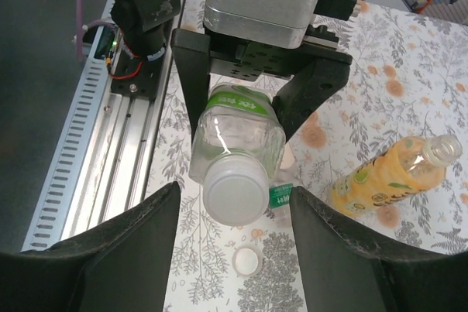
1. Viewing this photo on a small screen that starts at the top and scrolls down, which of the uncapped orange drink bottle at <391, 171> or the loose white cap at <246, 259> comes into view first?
the uncapped orange drink bottle
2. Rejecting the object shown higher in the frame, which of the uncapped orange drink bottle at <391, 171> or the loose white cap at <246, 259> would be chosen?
the loose white cap
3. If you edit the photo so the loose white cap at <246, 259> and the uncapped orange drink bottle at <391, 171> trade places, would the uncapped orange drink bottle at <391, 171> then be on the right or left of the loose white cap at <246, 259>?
left
